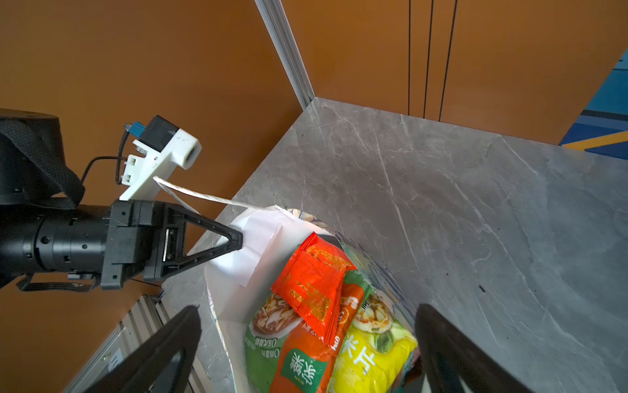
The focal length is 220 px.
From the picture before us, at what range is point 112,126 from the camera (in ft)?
1.417

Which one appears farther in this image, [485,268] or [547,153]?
[547,153]

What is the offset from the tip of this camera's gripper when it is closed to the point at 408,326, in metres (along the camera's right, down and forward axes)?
(0.073, 0.040, 0.062)

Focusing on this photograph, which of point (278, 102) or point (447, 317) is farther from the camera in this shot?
point (278, 102)

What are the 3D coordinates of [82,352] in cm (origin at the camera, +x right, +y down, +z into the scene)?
(-54.5, 36.9, 53.6)

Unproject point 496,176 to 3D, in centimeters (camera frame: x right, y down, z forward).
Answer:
(36.1, -2.6, 41.7)

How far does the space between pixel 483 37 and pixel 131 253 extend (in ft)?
1.775

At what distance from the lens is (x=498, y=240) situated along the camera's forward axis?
364 millimetres

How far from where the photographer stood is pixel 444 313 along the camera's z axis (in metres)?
0.340

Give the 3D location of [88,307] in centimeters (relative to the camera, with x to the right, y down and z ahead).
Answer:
(-50.3, 25.4, 50.9)

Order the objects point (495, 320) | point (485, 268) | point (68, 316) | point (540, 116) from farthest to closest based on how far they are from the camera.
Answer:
point (68, 316) > point (540, 116) > point (485, 268) > point (495, 320)

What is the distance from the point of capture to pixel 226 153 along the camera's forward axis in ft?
2.051

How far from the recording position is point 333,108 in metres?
0.690

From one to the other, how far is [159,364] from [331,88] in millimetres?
706

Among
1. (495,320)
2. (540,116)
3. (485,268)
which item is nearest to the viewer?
(495,320)

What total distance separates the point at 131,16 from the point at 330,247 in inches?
20.16

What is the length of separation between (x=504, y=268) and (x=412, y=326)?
29.7 centimetres

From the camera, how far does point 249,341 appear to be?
0.248m

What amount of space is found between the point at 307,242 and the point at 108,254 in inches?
7.73

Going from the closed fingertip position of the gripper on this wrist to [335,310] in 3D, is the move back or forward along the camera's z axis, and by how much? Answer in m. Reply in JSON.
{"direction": "forward", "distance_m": 0.112}

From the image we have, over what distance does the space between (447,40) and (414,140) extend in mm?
191

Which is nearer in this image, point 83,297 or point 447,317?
point 447,317

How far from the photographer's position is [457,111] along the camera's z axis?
1.568ft

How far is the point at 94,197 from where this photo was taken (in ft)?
1.508

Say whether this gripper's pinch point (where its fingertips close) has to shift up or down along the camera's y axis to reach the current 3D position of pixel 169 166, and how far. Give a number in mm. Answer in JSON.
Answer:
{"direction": "up", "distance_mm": 73}

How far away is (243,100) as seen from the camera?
605mm

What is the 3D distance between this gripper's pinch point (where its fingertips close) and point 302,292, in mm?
157
